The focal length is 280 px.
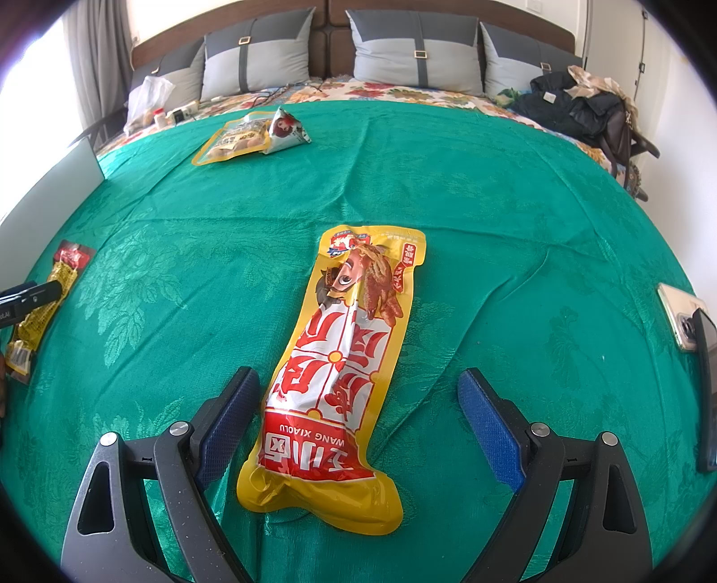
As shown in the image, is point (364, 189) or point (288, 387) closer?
point (288, 387)

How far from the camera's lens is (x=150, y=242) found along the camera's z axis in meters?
0.180

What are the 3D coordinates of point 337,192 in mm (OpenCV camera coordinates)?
(-13, -80, 202)

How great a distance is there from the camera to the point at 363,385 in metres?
0.096

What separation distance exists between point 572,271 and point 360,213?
0.159 m

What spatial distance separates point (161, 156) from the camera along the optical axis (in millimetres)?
316

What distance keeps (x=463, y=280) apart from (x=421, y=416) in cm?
8.0

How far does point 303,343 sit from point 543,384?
0.376 ft

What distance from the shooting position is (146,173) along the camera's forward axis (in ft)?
0.924

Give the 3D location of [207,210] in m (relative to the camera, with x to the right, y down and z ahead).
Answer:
(-0.122, -0.072, 0.199)

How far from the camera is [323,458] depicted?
3.03 inches

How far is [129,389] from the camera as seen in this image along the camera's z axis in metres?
0.107

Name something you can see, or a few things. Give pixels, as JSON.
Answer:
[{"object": "phone", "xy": [681, 316]}, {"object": "white plastic bag", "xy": [148, 96]}]

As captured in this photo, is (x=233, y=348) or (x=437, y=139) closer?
(x=233, y=348)

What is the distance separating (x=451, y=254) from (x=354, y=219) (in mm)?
68

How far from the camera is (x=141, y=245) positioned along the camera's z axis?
0.178m

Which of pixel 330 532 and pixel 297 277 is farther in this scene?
pixel 297 277

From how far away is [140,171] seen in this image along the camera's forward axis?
0.295m
